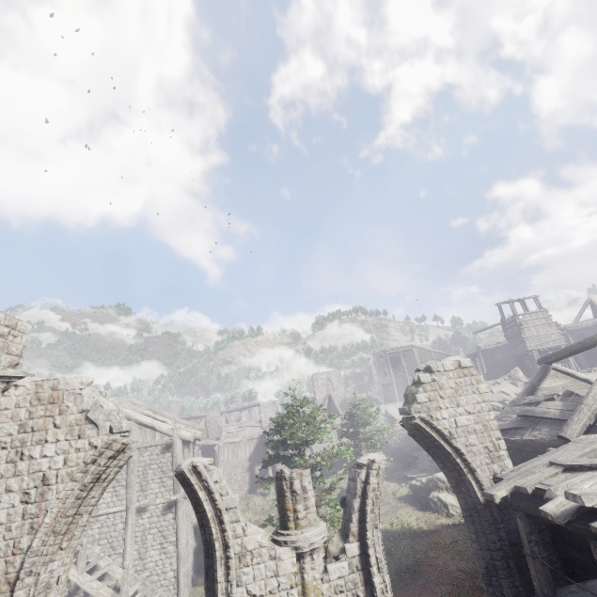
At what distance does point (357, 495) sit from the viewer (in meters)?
8.12

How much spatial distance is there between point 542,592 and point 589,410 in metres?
5.06

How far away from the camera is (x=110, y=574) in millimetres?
14655

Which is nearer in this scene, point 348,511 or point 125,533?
point 348,511

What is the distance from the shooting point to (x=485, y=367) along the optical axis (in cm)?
4096

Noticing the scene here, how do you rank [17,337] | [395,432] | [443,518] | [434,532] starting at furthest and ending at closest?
1. [395,432]
2. [443,518]
3. [434,532]
4. [17,337]

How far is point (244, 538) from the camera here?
7102 millimetres

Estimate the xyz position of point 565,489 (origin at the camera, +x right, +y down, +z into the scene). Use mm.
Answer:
(5440, 3904, 6095)

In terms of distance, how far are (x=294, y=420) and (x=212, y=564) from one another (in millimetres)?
8609

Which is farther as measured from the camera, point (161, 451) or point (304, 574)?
point (161, 451)

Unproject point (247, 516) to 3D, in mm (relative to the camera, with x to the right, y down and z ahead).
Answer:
(-4035, 17483, 23945)

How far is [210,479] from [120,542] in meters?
13.4

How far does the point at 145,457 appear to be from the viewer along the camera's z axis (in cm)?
1699

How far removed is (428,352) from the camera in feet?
169

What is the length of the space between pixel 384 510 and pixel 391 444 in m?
16.1

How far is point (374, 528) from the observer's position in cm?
780

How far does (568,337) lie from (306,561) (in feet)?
136

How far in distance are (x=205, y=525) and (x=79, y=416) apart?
4071mm

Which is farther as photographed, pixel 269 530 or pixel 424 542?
pixel 269 530

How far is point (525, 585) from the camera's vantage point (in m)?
8.34

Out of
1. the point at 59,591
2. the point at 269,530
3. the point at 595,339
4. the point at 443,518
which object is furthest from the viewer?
the point at 269,530

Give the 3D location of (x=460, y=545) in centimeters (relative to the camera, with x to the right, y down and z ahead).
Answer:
(806, 1235, 1489)

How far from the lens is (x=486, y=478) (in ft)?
30.5
